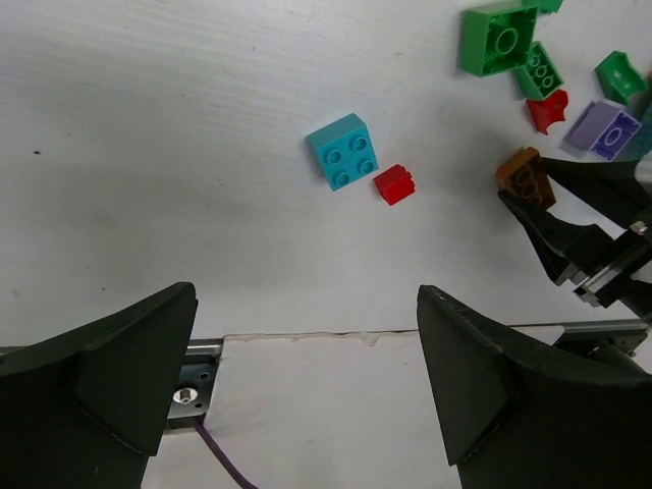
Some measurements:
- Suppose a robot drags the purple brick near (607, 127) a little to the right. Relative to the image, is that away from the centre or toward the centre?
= away from the centre
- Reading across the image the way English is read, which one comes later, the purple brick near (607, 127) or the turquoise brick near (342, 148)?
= the purple brick
